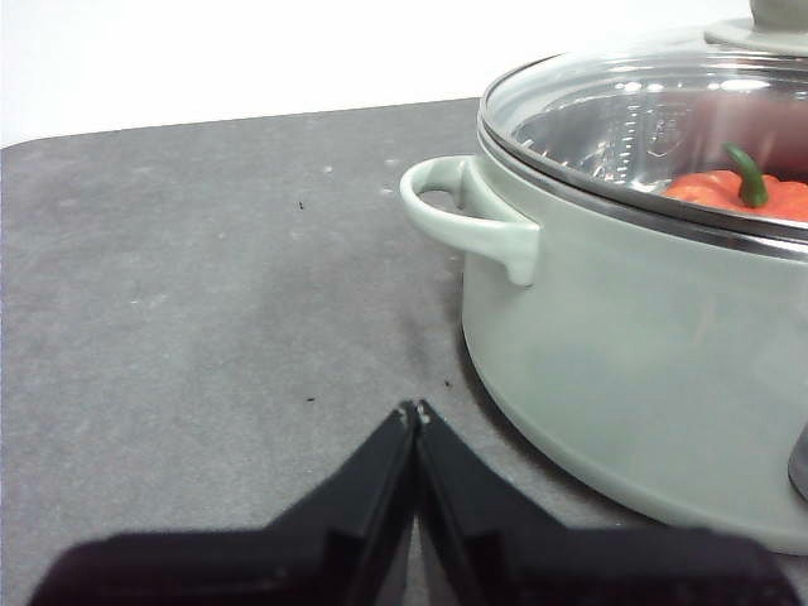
In which direction and by how much should the end effector translate sideways to align with the steamer seen at <631, 368> in millimetres? A rough figure will do. Use a full sentence.
Taken left-right from the claw, the steamer seen at <631, 368> is located 71 millimetres to the right.

What do the fingertips have to move, sideways, up/down and forward/back, to reach the lid seen at <658, 114> in millimetres? A rough figure will do. Use a full sentence.
The arm brings its fingertips to the lid seen at <658, 114> by translating the gripper 137 millimetres to the right, 58 millimetres up and 224 millimetres forward.

Sideways move to line up with the pumpkin seen at <744, 191>, please. Report lengths in millimetres. A rough figure will do. Use a full sentence.
Measured sideways from the fingers, the position of the pumpkin seen at <744, 191> is 138 millimetres to the right.

What is the depth value of the pumpkin seen at <744, 191> in millimetres? A rough figure will do. Tell me briefly.
The pumpkin seen at <744, 191> sits 240 millimetres from the camera.

Depth of the steamer seen at <631, 368> from the viewer in millimetres? A rough figure will do. Use a full sentence.
From where the picture was taken, the steamer seen at <631, 368> is about 187 millimetres away.

In the wrist camera, up or down from the end effector centerline, how far is the pumpkin seen at <744, 191> in millimetres? A rough figure will do. Use a full sentence.
Seen from the wrist camera, the pumpkin seen at <744, 191> sits off the gripper axis vertically, at 32 millimetres up.

